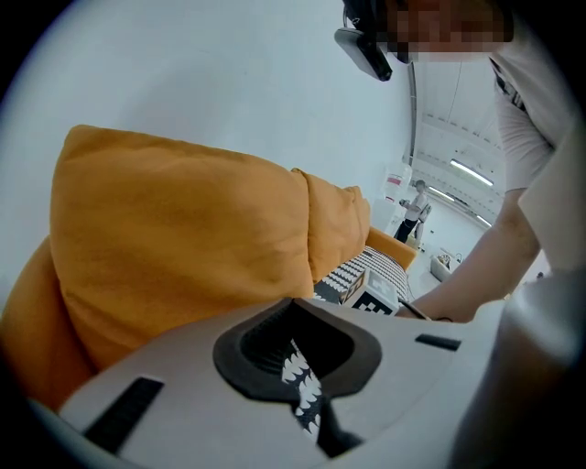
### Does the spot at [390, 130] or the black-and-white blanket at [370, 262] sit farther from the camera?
The spot at [390, 130]

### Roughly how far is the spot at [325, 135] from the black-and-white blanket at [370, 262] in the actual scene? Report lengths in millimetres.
719 millimetres

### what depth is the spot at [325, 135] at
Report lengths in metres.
0.561 metres

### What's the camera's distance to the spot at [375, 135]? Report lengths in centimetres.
94.4 centimetres

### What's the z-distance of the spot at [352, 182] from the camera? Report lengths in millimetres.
971 millimetres

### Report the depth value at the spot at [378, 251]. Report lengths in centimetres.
105.2 centimetres

